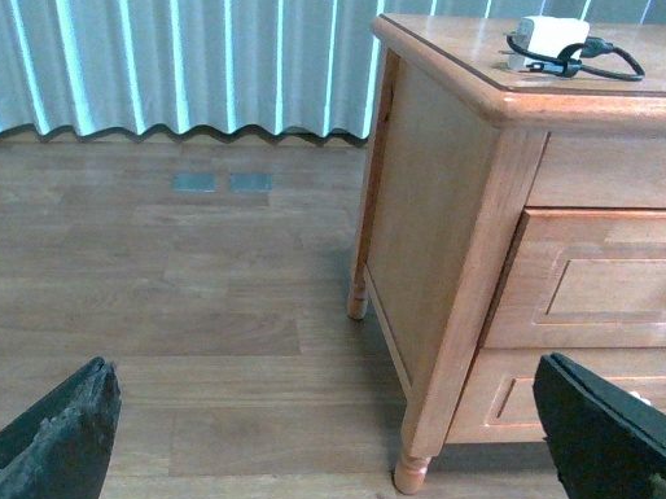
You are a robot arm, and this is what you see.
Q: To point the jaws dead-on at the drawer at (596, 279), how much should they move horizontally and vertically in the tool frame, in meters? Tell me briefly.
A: The gripper should go 0.272 metres right and 0.159 metres down.
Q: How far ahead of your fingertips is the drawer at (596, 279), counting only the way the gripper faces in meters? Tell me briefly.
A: Around 0.303 metres to go.
